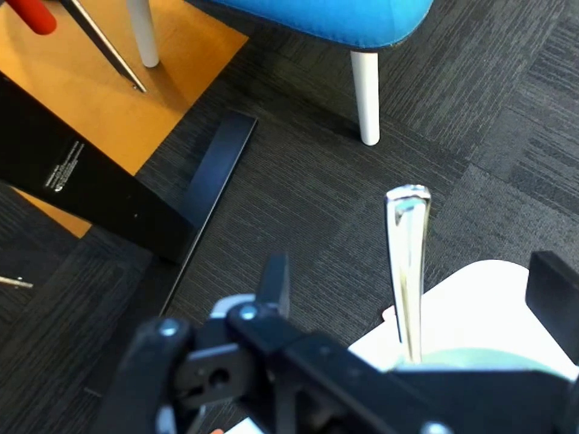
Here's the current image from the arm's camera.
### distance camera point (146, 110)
I'd say 1.095 m.

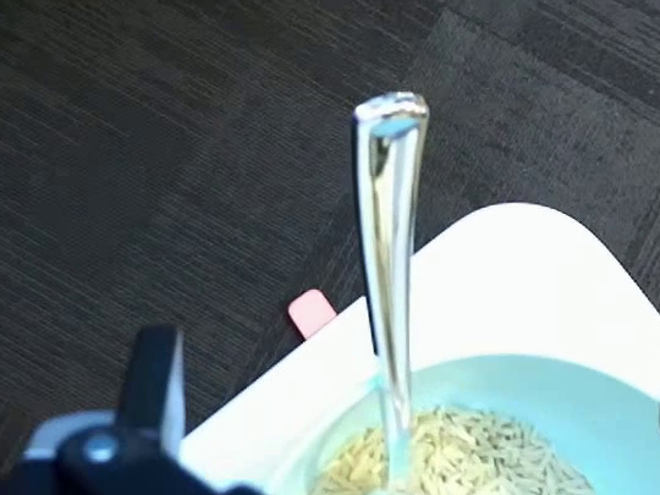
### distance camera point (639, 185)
I'd say 1.065 m.

